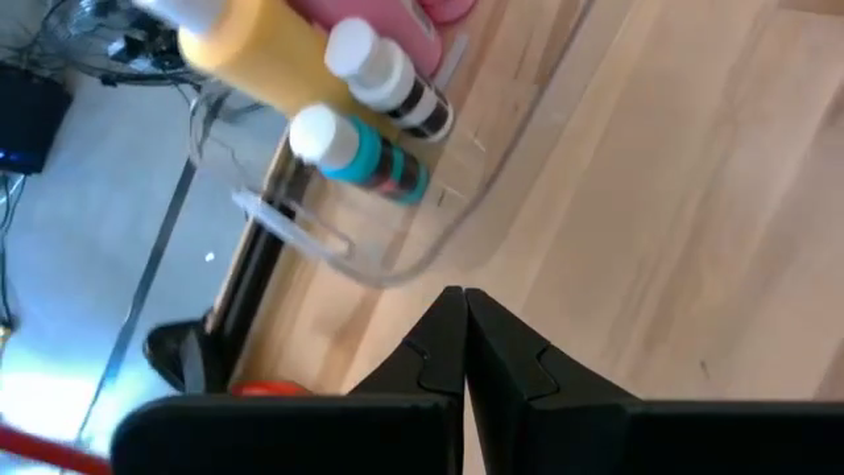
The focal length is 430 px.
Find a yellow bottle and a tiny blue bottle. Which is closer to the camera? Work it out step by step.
Yellow bottle: at (247, 40), depth: about 17.7 cm
Tiny blue bottle: at (335, 143), depth: about 19.9 cm
Compare the depths: 17.7 < 19.9
Answer: yellow bottle
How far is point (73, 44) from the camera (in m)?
1.270
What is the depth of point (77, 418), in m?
1.876
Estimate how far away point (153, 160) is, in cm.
185.6
